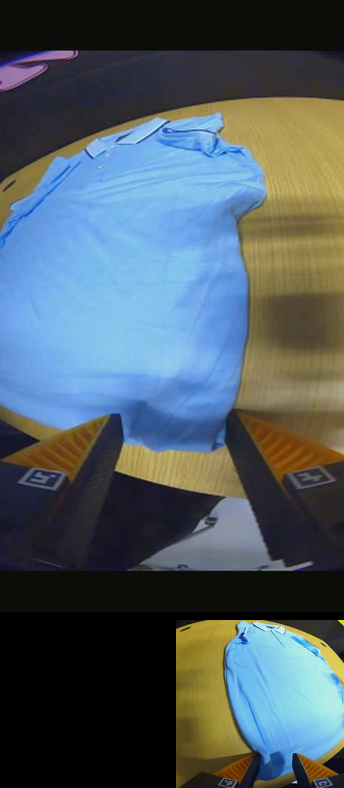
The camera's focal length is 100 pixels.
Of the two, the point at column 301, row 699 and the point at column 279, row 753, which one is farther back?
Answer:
the point at column 301, row 699
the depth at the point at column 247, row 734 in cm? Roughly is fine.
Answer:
about 15 centimeters
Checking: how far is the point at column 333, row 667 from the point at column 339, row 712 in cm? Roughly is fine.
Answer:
about 31 centimeters
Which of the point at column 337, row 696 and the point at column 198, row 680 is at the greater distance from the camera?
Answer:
the point at column 337, row 696
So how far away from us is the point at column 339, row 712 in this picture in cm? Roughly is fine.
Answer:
about 25 centimeters
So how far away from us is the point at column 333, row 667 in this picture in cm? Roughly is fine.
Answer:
about 39 centimeters
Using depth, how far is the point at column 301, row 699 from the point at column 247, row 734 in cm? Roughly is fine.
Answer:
about 14 centimeters
